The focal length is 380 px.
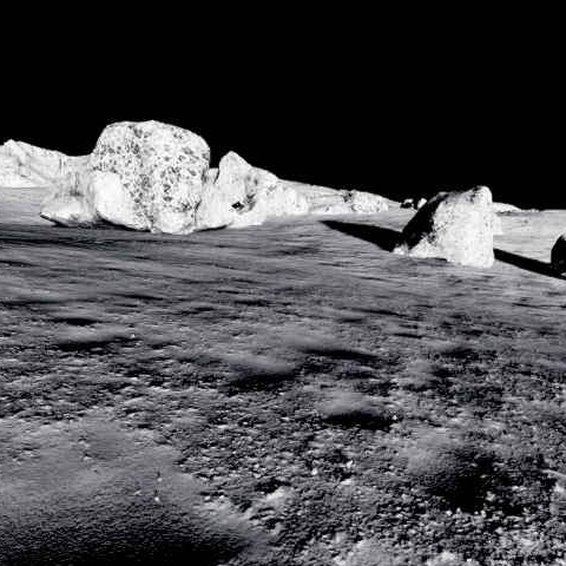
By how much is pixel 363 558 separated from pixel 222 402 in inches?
73.0

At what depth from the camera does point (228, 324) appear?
20.4ft

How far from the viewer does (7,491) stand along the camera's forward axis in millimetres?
2080

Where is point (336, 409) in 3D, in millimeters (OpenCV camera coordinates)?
(533, 1285, 3790)

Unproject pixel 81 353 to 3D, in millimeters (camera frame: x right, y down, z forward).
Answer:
(-2292, 802, 4160)

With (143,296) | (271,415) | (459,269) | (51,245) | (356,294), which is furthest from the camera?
(459,269)

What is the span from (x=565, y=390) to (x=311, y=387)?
398 centimetres

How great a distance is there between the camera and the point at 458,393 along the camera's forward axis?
479cm

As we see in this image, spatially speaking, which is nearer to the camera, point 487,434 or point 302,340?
point 487,434

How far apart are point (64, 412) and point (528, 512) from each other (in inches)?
141

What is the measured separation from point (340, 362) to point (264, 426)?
219cm

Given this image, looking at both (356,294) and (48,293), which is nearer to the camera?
(48,293)

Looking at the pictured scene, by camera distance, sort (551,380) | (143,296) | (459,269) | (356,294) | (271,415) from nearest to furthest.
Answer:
1. (271,415)
2. (551,380)
3. (143,296)
4. (356,294)
5. (459,269)

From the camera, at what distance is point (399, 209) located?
157 ft

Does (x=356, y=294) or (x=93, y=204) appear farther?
(x=93, y=204)

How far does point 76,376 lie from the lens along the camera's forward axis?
3.59 metres

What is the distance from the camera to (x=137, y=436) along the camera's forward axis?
2.79m

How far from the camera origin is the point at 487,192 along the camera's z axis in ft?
75.7

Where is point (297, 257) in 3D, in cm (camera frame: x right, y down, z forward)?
(71, -126, 1941)

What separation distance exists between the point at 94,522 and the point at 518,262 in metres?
30.1

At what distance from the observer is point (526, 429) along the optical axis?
4.05 metres

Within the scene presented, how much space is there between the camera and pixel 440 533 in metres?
2.33

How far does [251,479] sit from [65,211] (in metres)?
29.2
